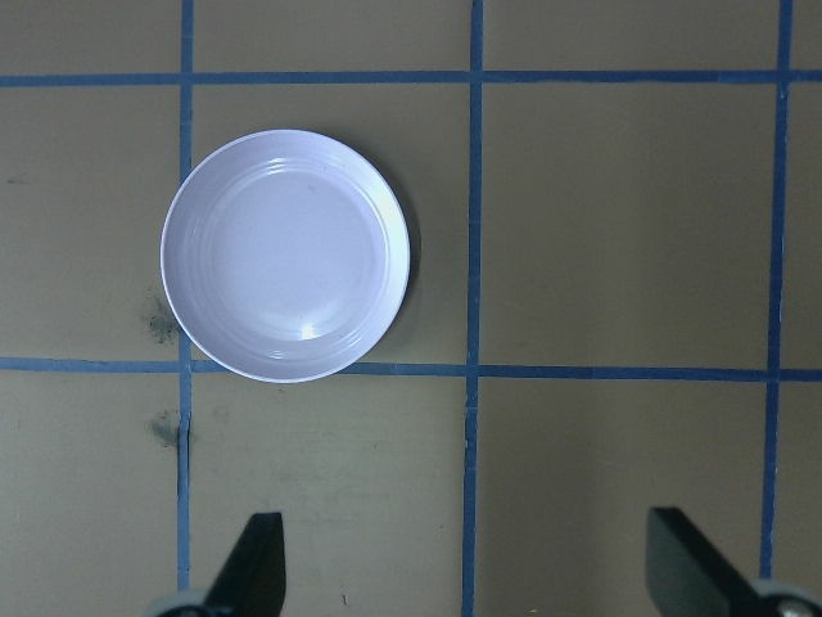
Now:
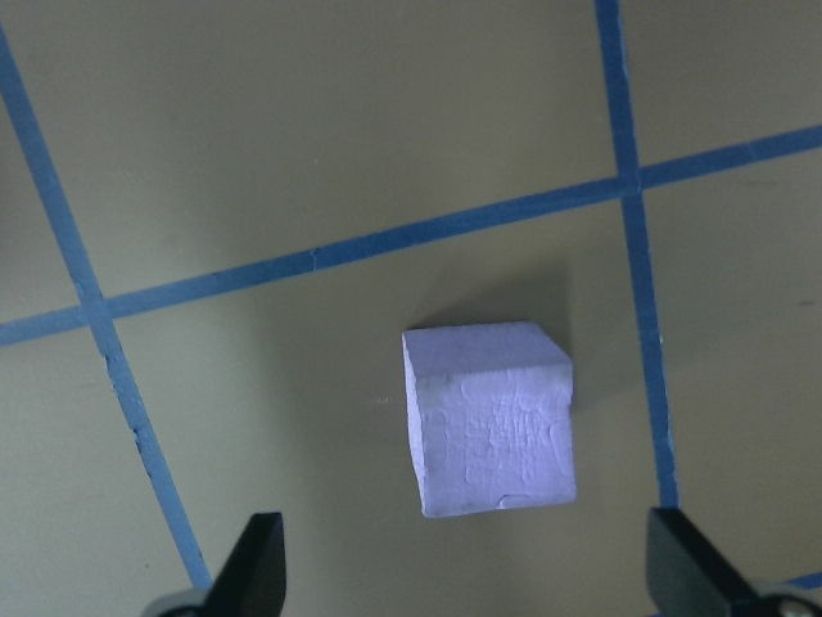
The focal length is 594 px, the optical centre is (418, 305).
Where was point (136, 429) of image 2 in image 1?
[469, 442]
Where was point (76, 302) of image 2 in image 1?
[464, 363]
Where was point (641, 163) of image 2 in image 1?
[780, 367]
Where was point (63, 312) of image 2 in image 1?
[455, 366]
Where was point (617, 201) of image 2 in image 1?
[764, 383]
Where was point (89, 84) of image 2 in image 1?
[511, 260]
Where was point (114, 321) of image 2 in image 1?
[479, 378]
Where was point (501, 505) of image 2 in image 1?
hidden
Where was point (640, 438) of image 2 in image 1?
[754, 529]
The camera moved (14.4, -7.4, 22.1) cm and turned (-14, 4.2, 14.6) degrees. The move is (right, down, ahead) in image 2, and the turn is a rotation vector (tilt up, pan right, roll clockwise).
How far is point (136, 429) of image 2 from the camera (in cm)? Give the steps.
Match in image 1: (469, 442)
Lens distortion: small
Without the rotation = (469, 442) rotated by (14, -4.2, -14.6) degrees = (439, 284)
Disparity in x = 439 - 136 = 303 px
Pixels from centre = 439 - 418 = 21 px
Depth = (focal length * move right - pixels from centre * move ahead) / disparity = (594 * 14.4 - 21 * 22.1) / 303 = (8553.6 - 464.1) / 303 = 8089.5 / 303 = 26.7 cm
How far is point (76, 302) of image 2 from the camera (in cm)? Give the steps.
Match in image 1: (464, 363)
Lens distortion: small
Without the rotation = (464, 363) rotated by (14, -4.2, -14.6) degrees = (415, 211)
Disparity in x = 415 - 76 = 339 px
Pixels from centre = 415 - 418 = -3 px
Depth = (focal length * move right - pixels from centre * move ahead) / disparity = (594 * 14.4 - (-3) * 22.1) / 339 = (8553.6 - (-66.3)) / 339 = 8619.9 / 339 = 25.4 cm
